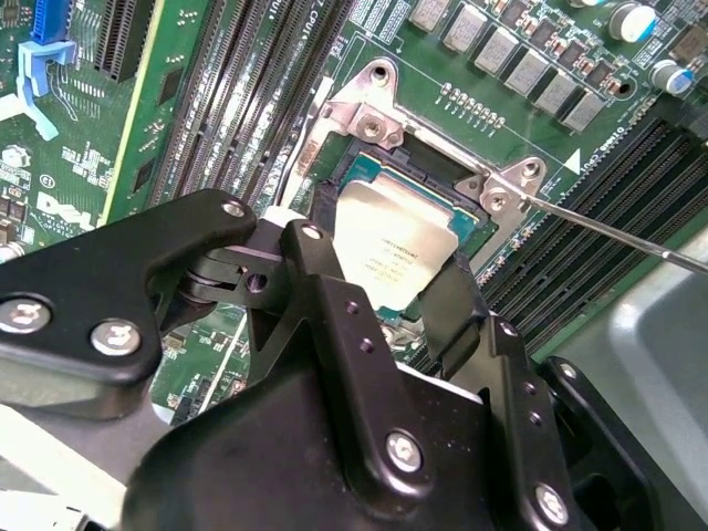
Input: Where in the image can you see the cpu?
Output: column 392, row 237
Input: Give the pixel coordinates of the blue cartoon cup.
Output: The camera can't see the blue cartoon cup from here.
